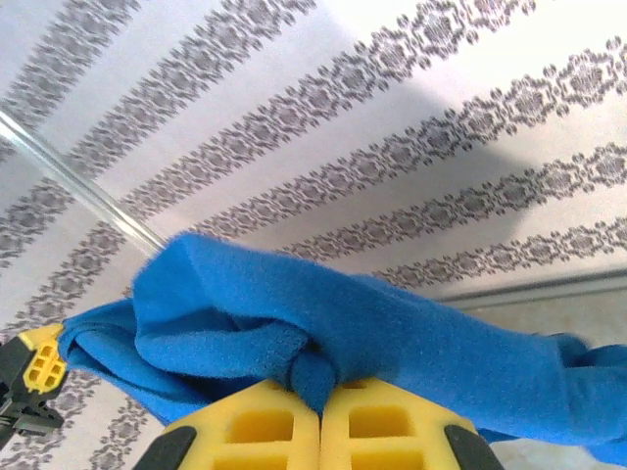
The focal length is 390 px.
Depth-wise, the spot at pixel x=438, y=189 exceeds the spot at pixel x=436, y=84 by 0.117m.
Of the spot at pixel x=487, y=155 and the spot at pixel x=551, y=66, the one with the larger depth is the spot at pixel x=487, y=155.
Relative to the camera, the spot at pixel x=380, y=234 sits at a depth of 0.716m.
